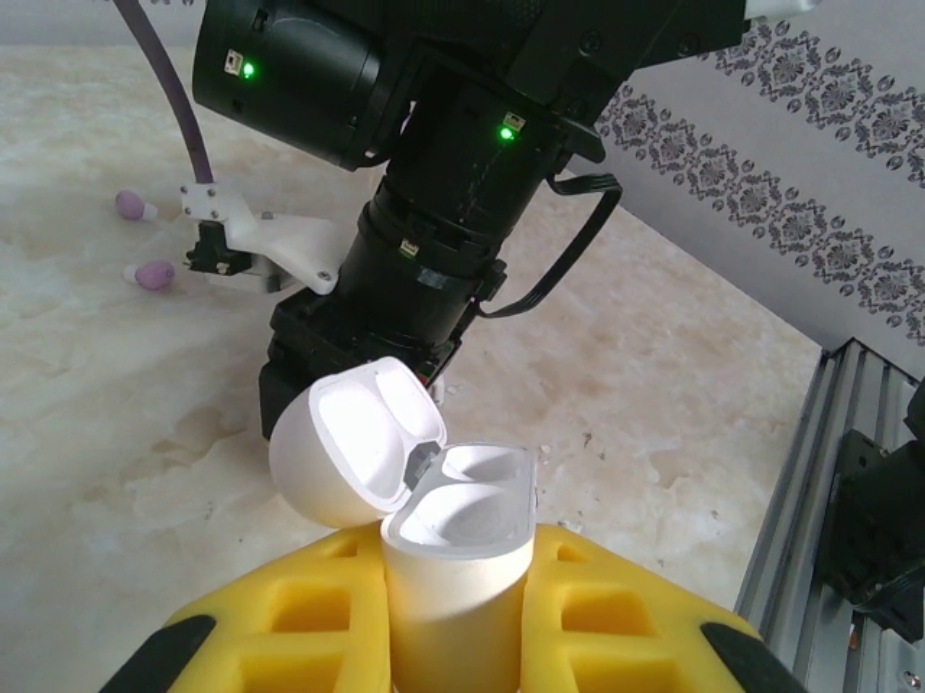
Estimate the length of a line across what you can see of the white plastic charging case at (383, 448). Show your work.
Actual size ≈ 3.9 cm
Edge pixels: (281, 416), (535, 498)
Size in the image = √((535 - 281)² + (498 - 416)²) = 267 px
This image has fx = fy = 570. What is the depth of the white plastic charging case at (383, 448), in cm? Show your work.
Depth = focal length · actual size / size in the image = 570 · 3.9 / 267 = 8.3 cm
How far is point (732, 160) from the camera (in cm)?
68.4
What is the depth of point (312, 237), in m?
0.26
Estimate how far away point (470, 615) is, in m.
0.07
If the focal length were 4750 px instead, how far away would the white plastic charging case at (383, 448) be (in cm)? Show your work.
Depth = focal length · actual size / size in the image = 4750 · 3.9 / 267 = 69.4 cm
